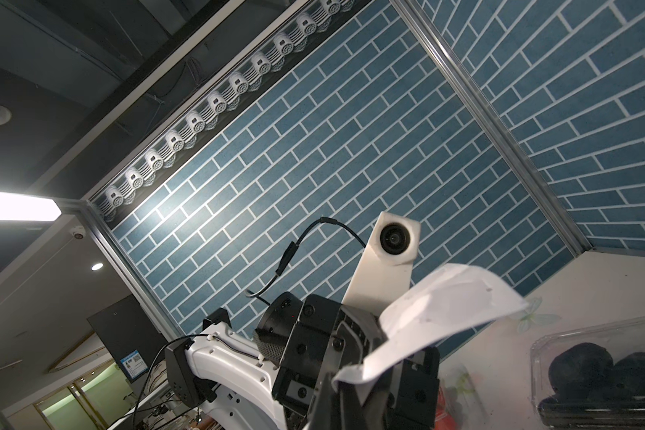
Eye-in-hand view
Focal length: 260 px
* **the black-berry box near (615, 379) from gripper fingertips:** 17.1 in
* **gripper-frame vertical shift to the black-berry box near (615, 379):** down: 8.0 in
